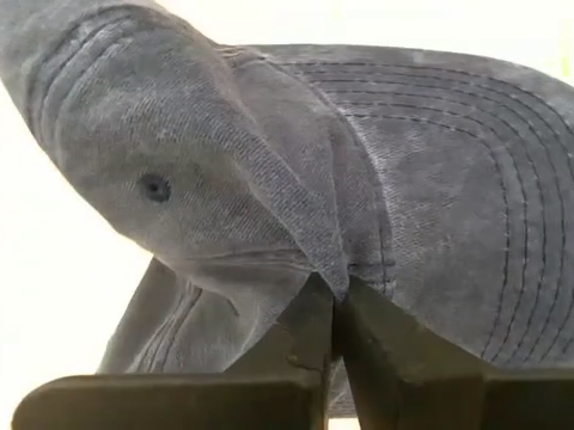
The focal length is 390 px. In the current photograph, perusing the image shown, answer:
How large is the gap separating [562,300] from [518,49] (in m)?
0.146

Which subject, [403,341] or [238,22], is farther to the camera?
[238,22]

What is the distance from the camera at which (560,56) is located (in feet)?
0.645

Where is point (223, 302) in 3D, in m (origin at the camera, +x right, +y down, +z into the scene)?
(-0.020, 0.027, 0.121)

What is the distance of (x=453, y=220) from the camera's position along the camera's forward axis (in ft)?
0.383

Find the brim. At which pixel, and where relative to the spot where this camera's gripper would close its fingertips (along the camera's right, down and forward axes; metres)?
[451, 215], offset (0.038, -0.020, 0.008)

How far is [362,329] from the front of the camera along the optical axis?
0.076 metres

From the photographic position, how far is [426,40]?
0.216 metres

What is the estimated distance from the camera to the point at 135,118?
97 millimetres

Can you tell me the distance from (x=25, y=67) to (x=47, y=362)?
0.583ft

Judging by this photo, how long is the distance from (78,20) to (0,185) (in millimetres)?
207

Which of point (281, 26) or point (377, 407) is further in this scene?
point (281, 26)

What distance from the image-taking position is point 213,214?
10.5 cm

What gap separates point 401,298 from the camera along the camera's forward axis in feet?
0.374

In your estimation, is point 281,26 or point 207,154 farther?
point 281,26

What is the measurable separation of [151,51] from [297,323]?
0.076 m

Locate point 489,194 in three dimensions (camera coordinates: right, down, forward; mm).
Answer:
(62, -6, 117)

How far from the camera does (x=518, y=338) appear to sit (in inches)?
4.81
